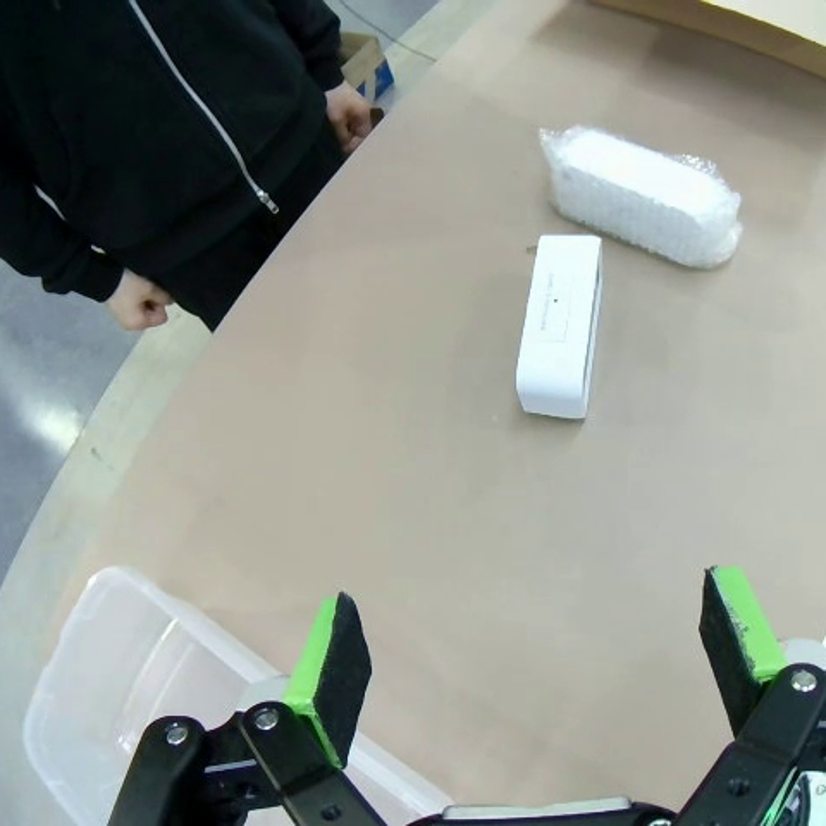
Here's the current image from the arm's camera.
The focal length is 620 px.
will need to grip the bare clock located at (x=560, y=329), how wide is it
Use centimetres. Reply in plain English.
About 5.2 cm.
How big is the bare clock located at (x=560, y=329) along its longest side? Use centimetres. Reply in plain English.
Approximately 13.9 cm.
